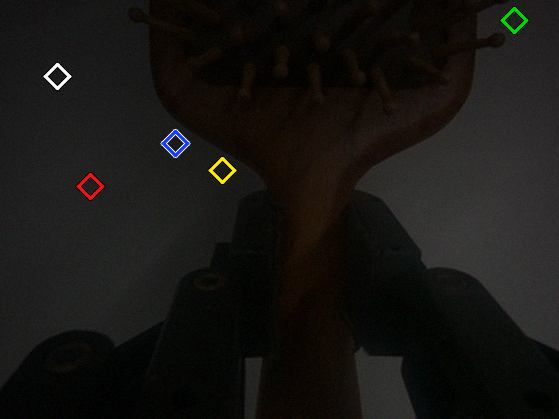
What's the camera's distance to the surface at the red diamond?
About 17.8 cm

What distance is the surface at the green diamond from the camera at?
About 19.8 cm

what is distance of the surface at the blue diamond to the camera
About 18.2 cm

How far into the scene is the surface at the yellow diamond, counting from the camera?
About 17.9 cm

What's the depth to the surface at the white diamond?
About 19.0 cm

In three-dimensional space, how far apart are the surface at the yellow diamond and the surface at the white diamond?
About 10.1 cm

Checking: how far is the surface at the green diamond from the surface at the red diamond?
About 23.0 cm

